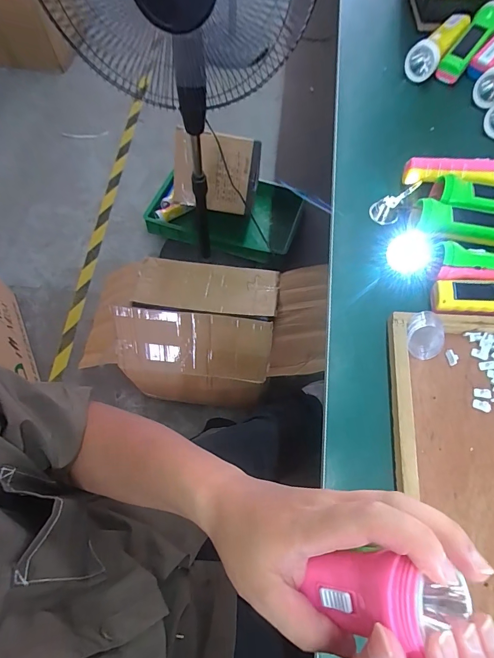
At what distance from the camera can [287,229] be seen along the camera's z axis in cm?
136.2

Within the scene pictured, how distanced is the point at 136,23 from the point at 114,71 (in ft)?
0.282

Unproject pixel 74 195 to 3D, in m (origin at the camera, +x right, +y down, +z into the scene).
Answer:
(-0.741, -0.536, 1.700)

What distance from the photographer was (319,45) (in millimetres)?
1750

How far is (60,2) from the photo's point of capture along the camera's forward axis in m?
0.616

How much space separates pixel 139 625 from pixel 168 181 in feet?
4.832

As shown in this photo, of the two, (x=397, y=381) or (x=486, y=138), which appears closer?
(x=397, y=381)

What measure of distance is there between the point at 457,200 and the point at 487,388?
10.84 inches

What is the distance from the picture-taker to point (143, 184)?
1604 millimetres

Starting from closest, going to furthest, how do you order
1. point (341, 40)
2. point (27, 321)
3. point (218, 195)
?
point (341, 40) < point (218, 195) < point (27, 321)

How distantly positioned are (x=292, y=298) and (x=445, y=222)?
0.496m

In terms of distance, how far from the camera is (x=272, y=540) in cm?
18.4

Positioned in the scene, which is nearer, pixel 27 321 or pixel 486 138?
pixel 486 138

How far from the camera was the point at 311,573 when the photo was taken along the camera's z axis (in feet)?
0.619

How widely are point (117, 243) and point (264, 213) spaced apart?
1.912 feet

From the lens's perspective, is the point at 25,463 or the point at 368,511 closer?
the point at 368,511

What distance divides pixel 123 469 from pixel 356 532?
0.214 metres

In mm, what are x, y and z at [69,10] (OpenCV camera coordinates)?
(-259, -450, 627)

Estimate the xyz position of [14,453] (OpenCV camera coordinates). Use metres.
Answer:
(-0.178, 0.099, 0.270)

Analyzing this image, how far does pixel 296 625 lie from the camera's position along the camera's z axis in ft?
0.567

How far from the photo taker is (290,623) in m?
0.174

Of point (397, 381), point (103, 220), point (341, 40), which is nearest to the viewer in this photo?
point (397, 381)

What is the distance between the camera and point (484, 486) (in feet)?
1.277
